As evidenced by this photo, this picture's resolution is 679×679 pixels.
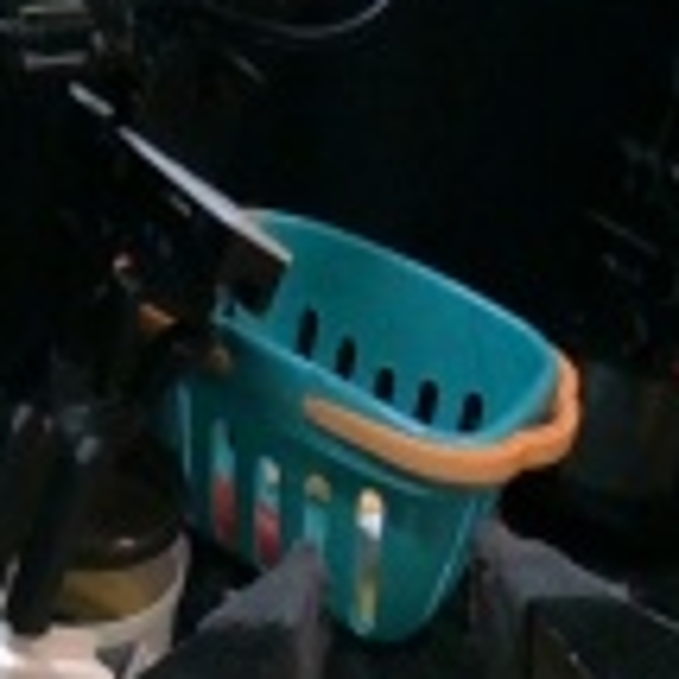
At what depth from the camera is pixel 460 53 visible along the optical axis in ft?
3.530

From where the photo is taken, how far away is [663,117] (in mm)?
781

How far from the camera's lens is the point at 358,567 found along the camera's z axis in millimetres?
604

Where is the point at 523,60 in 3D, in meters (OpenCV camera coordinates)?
(0.194, -0.219, 1.060)

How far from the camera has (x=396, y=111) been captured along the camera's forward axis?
43.58 inches

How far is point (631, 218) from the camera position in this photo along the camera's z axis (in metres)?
0.820

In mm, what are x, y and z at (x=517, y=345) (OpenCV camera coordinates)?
(129, 4, 724)

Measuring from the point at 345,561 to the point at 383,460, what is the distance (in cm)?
8.0

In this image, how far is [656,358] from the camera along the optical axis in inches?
32.43

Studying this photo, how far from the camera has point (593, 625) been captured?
0.352 feet

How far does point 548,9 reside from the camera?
1.043m

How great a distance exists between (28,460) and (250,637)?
0.856ft

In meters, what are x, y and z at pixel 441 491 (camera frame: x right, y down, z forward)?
(0.057, 0.065, 0.559)

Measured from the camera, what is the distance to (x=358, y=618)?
61.7 cm
